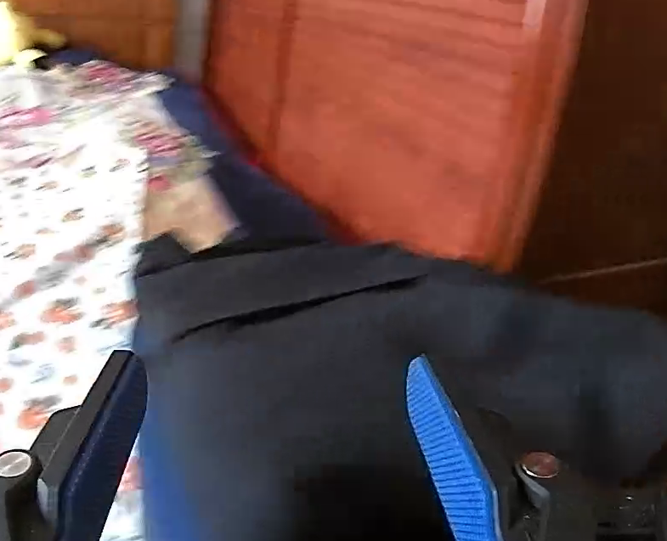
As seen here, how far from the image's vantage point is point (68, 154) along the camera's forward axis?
0.913 metres

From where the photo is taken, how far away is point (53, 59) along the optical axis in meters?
1.562

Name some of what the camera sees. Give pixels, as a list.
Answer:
- navy garment [349, 397]

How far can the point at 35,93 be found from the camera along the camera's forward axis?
1.365 meters

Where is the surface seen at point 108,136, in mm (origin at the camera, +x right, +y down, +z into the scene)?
(-445, -261, 990)

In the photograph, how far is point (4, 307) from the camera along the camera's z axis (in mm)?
542

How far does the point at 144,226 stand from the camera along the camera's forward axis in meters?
0.694

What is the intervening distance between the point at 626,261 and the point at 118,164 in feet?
2.631

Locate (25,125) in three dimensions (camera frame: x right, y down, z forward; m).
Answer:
(-0.737, -0.336, 1.120)

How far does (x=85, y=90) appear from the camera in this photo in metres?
1.432

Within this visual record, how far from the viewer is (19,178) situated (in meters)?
0.841

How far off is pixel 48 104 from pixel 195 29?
0.805 meters

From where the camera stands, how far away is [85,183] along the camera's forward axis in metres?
0.820
